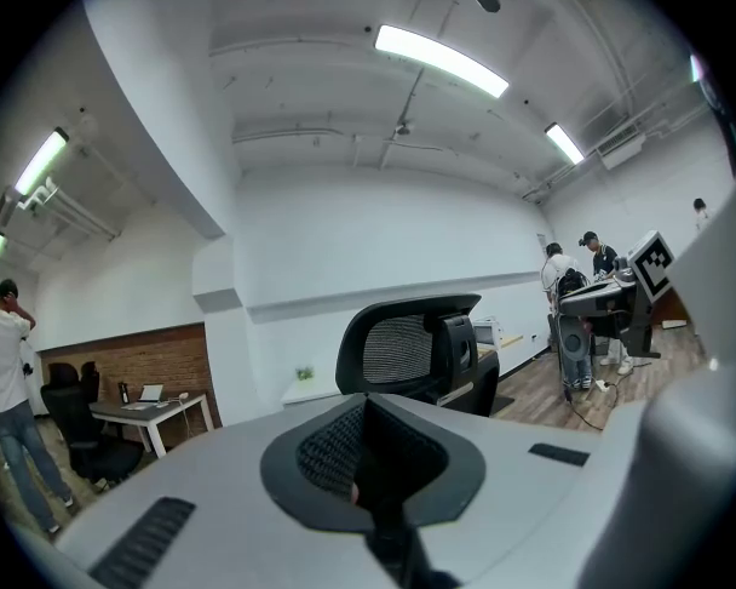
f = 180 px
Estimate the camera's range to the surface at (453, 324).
In this image, the depth of the surface at (453, 324) is roughly 0.27 m.
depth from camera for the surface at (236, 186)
In this image, the depth of the surface at (236, 186) is roughly 1.60 m.
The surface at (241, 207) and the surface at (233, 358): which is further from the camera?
Measured from the camera, the farther of the surface at (241, 207) and the surface at (233, 358) is the surface at (241, 207).
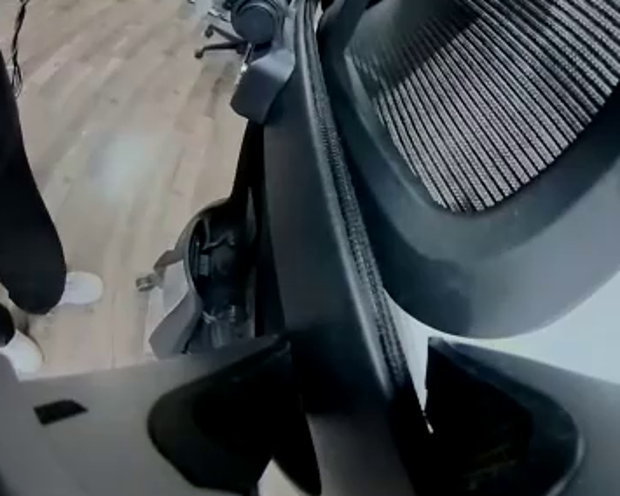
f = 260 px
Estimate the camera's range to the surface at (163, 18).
In this image, the depth of the surface at (163, 18) is roughly 1.45 m.
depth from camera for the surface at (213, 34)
In this image, the depth of the surface at (213, 34) is roughly 1.72 m.
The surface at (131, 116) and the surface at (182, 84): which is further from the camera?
Measured from the camera, the farther of the surface at (131, 116) and the surface at (182, 84) is the surface at (182, 84).
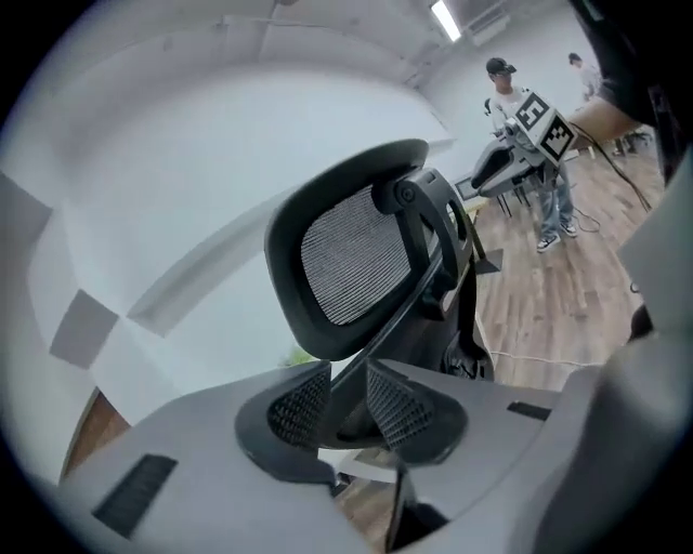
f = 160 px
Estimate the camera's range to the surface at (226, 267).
In this image, the depth of the surface at (226, 267) is roughly 0.72 m.
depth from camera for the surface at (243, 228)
In this image, the depth of the surface at (243, 228) is roughly 0.75 m.
